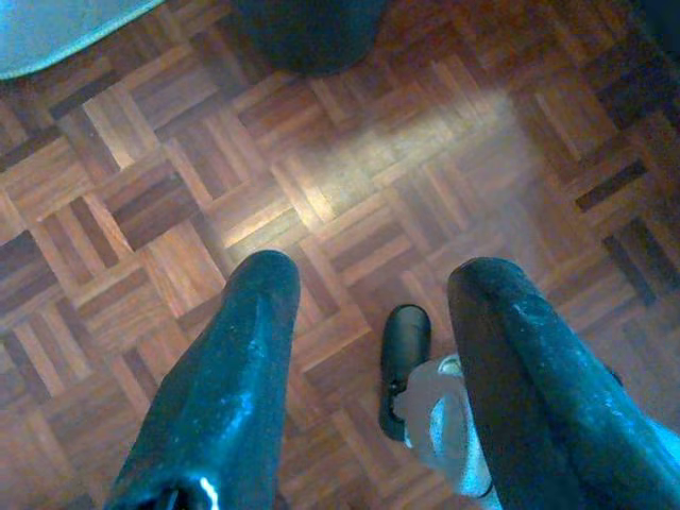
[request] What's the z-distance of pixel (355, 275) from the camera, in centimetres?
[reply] 66.0cm
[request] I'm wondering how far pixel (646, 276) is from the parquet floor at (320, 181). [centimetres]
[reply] 53.4cm
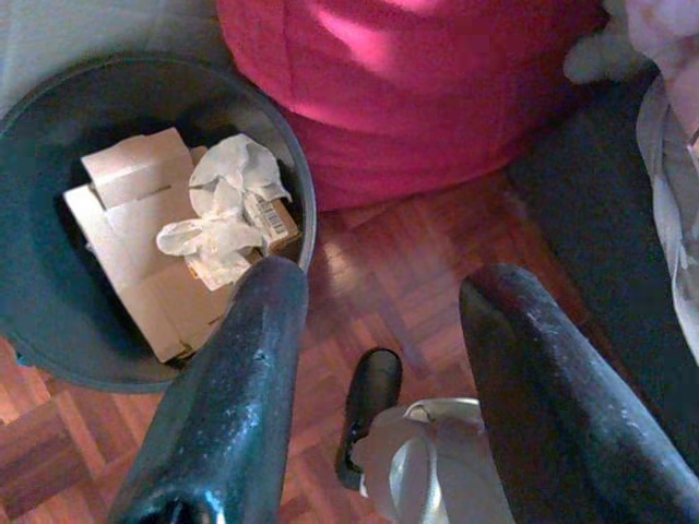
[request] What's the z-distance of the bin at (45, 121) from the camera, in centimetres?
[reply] 39.4cm
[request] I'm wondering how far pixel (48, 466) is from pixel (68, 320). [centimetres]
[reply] 33.2cm
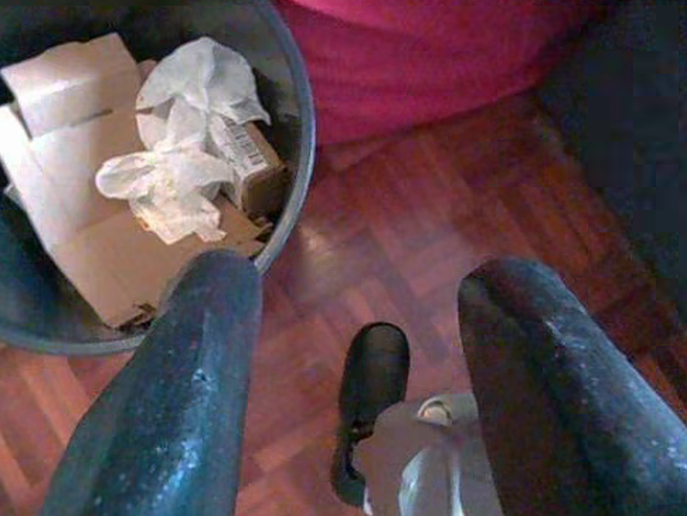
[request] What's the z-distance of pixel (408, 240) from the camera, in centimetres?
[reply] 66.7cm
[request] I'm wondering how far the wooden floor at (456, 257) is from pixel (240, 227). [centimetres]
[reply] 28.4cm
